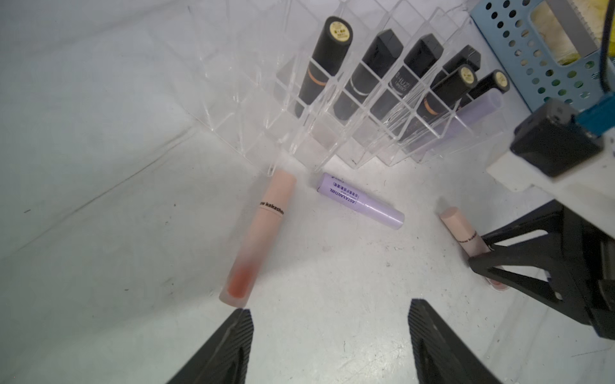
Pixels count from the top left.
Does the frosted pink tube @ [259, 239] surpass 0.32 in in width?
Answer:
Yes
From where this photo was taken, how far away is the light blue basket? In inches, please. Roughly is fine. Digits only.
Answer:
11
